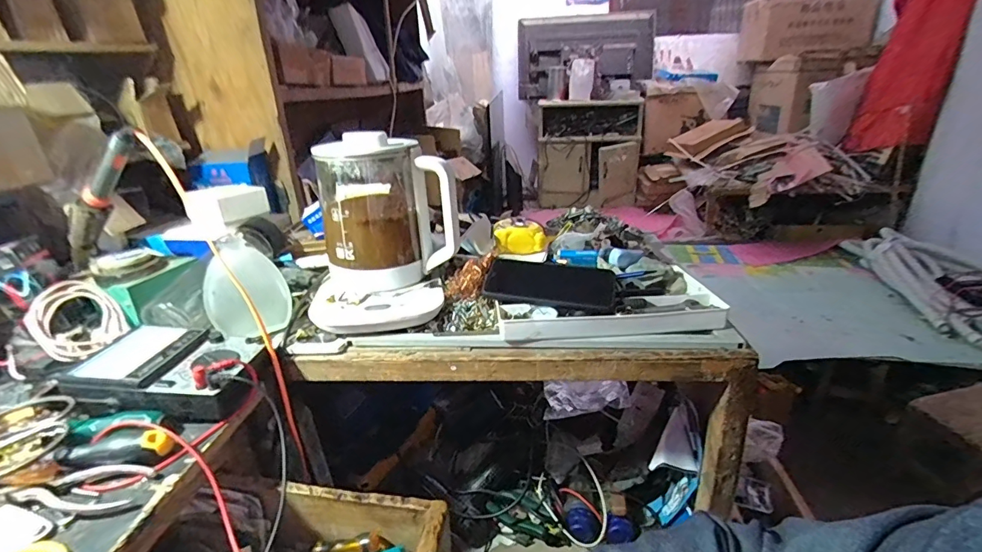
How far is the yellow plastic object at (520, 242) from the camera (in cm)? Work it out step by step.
Opposite edges: (495, 240), (546, 240)
True span across the view ≈ 7.4 cm
Span in the image = 546 - 495 = 51 px
Focal length ≈ 460 px
Depth = focal length × true span / span in the image = 460 × 7.4 / 51 = 66.7 cm
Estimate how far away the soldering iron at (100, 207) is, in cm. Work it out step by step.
Opposite edges: (129, 127), (75, 267)
True span across the view ≈ 18.6 cm
Span in the image = √((129 - 75)² + (267 - 127)²) = 150 px
Depth = focal length × true span / span in the image = 460 × 18.6 / 150 = 57.0 cm
